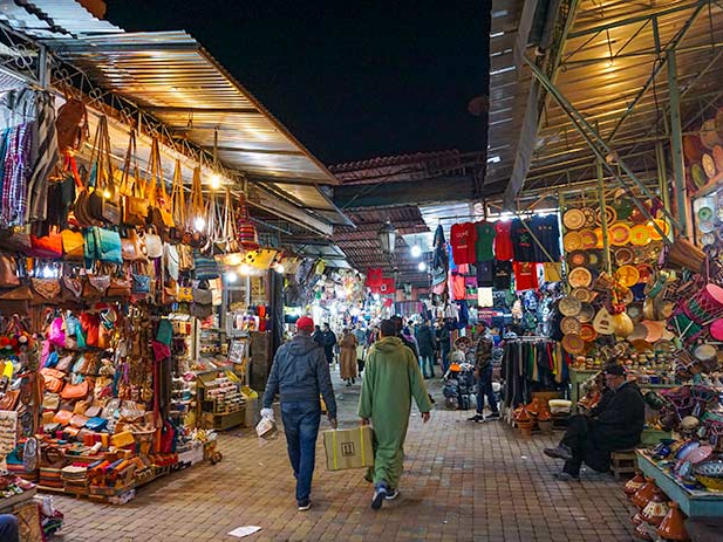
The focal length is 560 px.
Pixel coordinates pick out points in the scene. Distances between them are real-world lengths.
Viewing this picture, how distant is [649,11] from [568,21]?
43.2 inches

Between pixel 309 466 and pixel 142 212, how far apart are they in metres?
3.01

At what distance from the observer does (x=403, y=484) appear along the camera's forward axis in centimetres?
638

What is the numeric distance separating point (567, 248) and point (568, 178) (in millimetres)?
1227

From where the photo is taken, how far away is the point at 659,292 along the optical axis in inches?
288

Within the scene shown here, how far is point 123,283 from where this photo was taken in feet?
18.8

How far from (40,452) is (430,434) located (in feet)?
18.7

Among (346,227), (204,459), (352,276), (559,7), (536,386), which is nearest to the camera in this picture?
(559,7)

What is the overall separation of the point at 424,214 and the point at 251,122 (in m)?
6.78

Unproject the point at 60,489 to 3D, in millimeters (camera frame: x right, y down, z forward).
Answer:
(-3214, 2339, 5879)

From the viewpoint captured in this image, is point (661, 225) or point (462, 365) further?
point (462, 365)

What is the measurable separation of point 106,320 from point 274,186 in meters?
3.64

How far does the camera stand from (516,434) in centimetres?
912

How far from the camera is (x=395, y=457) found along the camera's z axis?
568 centimetres

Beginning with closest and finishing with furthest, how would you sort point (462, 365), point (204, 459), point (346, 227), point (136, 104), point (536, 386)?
point (136, 104) → point (204, 459) → point (536, 386) → point (462, 365) → point (346, 227)

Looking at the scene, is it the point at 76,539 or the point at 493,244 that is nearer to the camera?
the point at 76,539

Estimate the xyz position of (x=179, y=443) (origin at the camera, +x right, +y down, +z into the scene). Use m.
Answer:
(-2.28, 2.16, 6.95)

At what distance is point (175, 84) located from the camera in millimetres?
5090

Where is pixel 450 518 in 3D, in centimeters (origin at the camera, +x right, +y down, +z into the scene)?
(82, 229, 523)

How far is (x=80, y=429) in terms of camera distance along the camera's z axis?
20.5 feet

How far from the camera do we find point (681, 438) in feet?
16.0

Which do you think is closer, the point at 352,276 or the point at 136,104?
the point at 136,104

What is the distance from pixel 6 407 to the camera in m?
5.61
